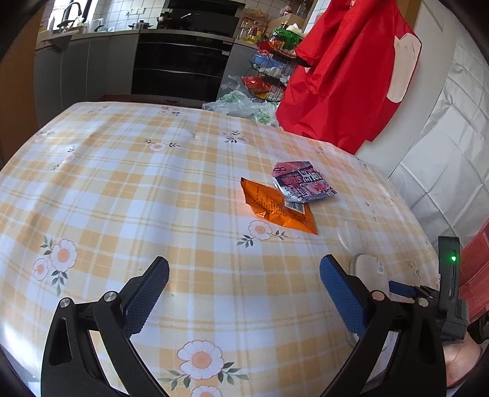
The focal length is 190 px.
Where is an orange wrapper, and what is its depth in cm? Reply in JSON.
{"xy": [267, 203], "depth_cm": 25.5}
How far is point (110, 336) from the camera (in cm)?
3.9
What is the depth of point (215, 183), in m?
0.27
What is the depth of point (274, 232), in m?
0.24
